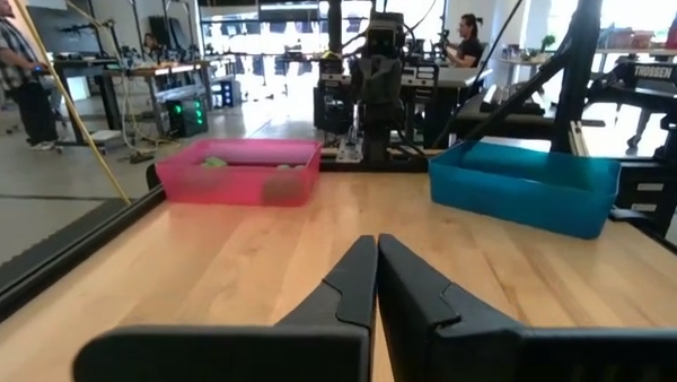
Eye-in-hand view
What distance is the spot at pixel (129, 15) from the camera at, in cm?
441.0cm
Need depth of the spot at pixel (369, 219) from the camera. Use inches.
21.4in
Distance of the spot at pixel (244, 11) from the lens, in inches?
173.9in
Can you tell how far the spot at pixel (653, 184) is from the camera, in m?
0.706m
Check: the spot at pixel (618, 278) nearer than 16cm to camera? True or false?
false
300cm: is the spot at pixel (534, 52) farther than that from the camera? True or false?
true
